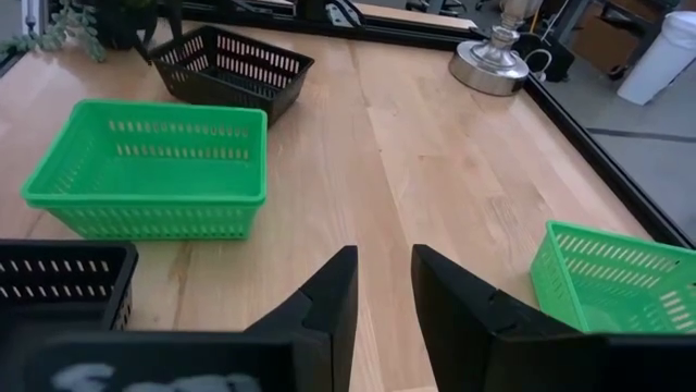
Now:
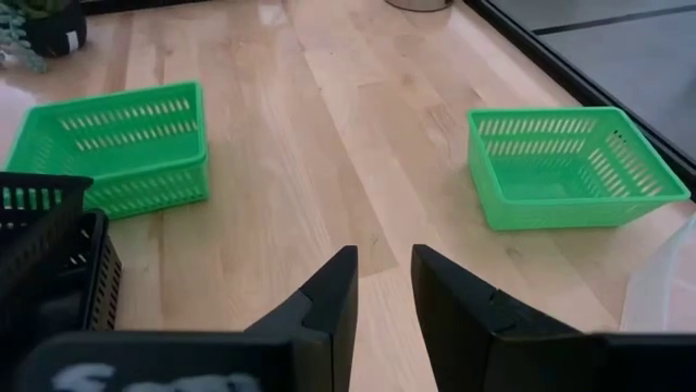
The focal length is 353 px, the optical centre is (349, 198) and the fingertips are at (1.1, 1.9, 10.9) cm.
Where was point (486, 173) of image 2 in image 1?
[560, 288]
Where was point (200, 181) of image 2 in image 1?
[248, 221]
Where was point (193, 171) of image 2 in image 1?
[246, 211]
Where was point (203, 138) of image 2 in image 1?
[264, 179]
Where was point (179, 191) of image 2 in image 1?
[222, 226]
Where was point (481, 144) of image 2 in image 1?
[560, 258]
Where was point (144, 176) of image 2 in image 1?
[191, 206]
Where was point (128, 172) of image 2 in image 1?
[177, 198]
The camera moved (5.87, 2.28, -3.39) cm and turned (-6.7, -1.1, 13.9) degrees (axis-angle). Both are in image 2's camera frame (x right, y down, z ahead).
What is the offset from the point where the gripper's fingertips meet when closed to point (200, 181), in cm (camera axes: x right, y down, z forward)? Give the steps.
Same point in image 1: (248, 221)
Lens distortion: small
Corrected for the turn = (248, 221) rotated by (6.7, 1.1, -13.9) degrees = (259, 203)
Parallax in x = 259 - 200 = 59 px
Pixels from centre = 259 - 349 = -90 px
Depth = (focal length × move right - pixels from centre × move ahead) / parallax = (353 × 5.87 - (-90) × (-3.39)) / 59 = (2072.11 - 305.1) / 59 = 1767.01 / 59 = 29.9 cm
Right of the camera = (x - centre x) × depth / focal length = (200 - 349) × 29.9 / 353 = -12.6 cm
Down from the camera = (y - centre y) × depth / focal length = (181 - 198) × 29.9 / 353 = -1.4 cm
From the fingertips = (right, down, depth) - fingertips = (-12.6, -1.4, 29.9) - (1.1, 1.9, 10.9) = (-13.7, -3.3, 19.0) cm
Between the fingers? no
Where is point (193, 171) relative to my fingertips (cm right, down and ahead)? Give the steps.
Same point in image 1: (246, 211)
Lens distortion: small
Corrected for the turn = (246, 211) rotated by (6.7, 1.1, -13.9) degrees = (255, 194)
Parallax in x = 255 - 193 = 62 px
Pixels from centre = 255 - 349 = -94 px
Depth = (focal length × move right - pixels from centre × move ahead) / parallax = (353 × 5.87 - (-94) × (-3.39)) / 62 = (2072.11 - 318.66) / 62 = 1753.45 / 62 = 28.3 cm
Right of the camera = (x - centre x) × depth / focal length = (193 - 349) × 28.3 / 353 = -12.5 cm
Down from the camera = (y - centre y) × depth / focal length = (171 - 198) × 28.3 / 353 = -2.2 cm
From the fingertips = (right, down, depth) - fingertips = (-12.5, -2.2, 28.3) - (1.1, 1.9, 10.9) = (-13.6, -4.1, 17.4) cm
Between the fingers? no
